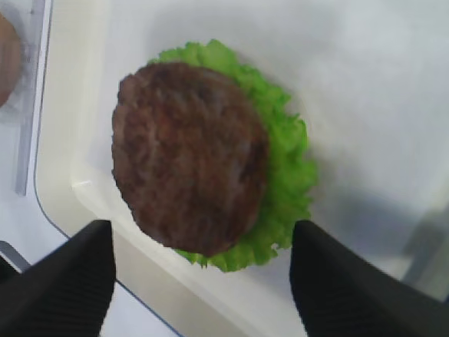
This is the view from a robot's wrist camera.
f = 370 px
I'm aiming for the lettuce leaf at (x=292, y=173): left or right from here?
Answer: right
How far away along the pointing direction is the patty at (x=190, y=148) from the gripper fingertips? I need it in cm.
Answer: approx. 5.1 cm
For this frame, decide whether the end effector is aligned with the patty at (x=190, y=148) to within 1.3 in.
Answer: yes
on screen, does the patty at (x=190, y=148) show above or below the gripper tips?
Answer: above
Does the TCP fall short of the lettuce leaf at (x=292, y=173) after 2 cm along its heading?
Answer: yes
